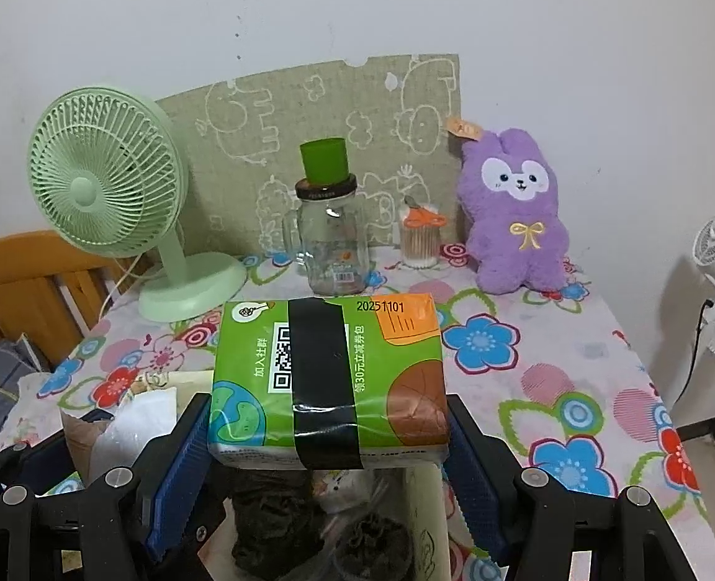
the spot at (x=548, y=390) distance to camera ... 12.0 inches.
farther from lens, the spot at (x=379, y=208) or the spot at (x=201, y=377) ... The spot at (x=379, y=208).
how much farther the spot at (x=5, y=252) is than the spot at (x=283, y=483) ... 16.6 inches.
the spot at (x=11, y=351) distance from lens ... 26.3 inches.
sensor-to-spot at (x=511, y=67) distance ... 16.9 inches.
